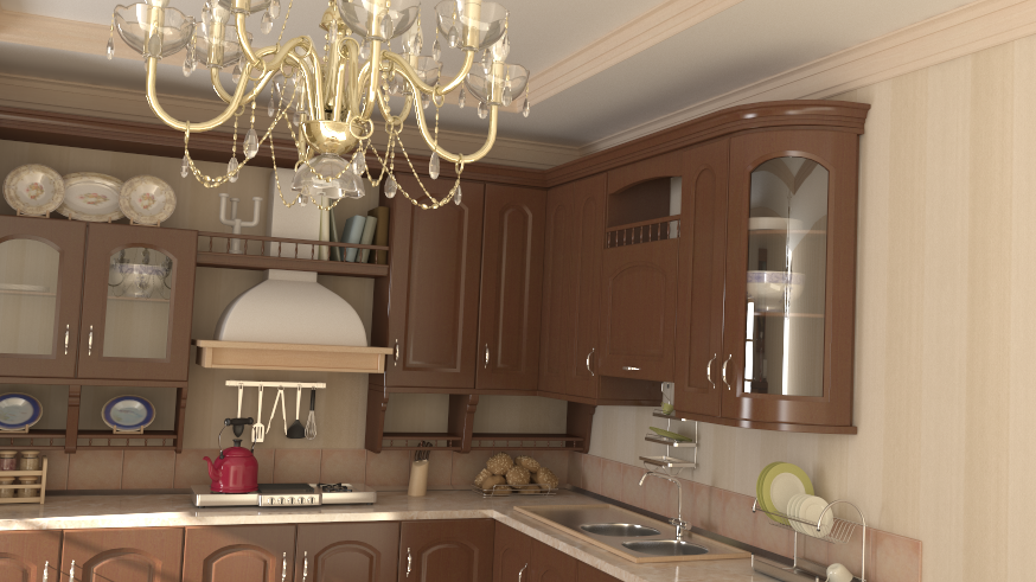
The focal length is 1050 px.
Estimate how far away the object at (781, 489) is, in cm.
331.4
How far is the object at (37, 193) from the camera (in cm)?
405.8
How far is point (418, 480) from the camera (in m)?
4.64
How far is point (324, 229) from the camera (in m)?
4.55
